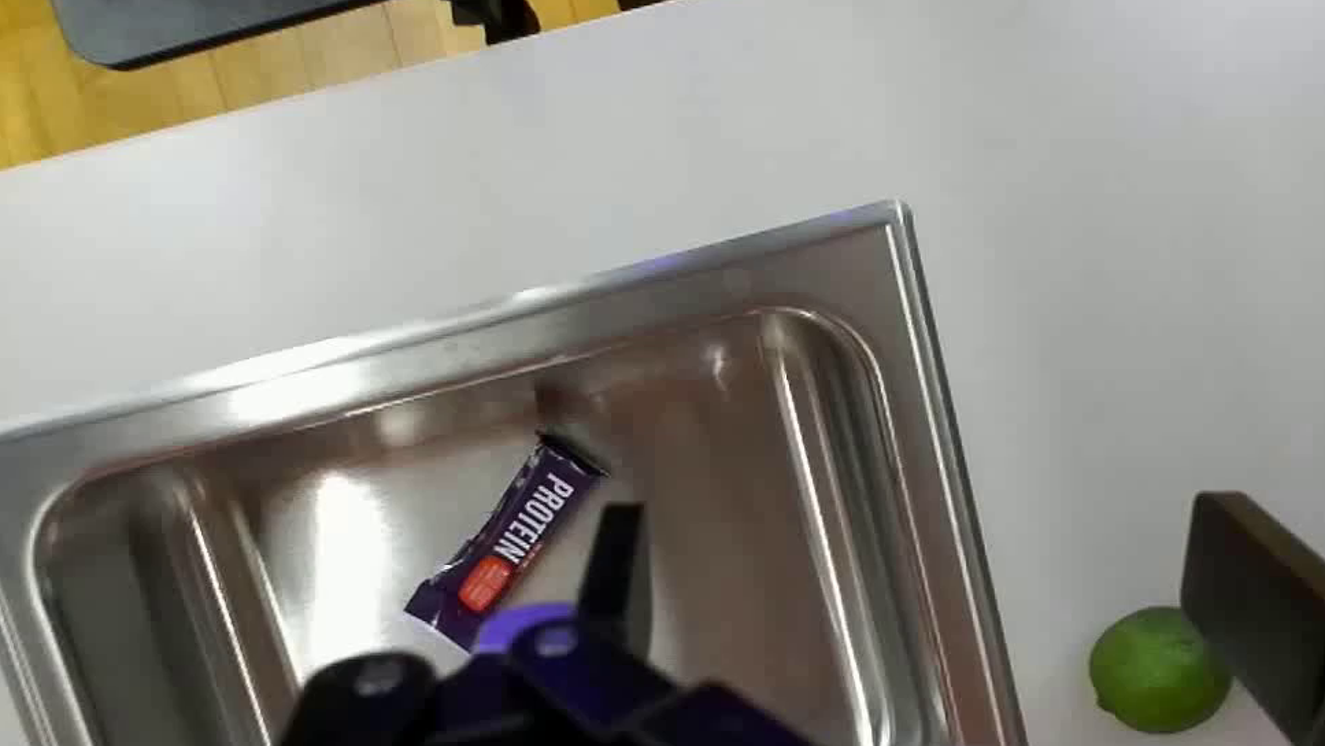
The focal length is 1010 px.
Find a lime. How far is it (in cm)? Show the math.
Position in the image: (1144, 675)
Edges: (1114, 623), (1193, 727)
Apparent span = √((1193 − 1114)² + (727 − 623)²) = 131 px
Real span ≈ 7.0 cm
Depth = focal length × real span ÷ apparent span = 1010 × 7.0 ÷ 131 = 54.0 cm
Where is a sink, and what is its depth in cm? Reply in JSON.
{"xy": [433, 355], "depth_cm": 46.0}
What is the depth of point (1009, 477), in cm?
56.4
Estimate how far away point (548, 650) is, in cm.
11.4
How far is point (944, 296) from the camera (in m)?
0.553
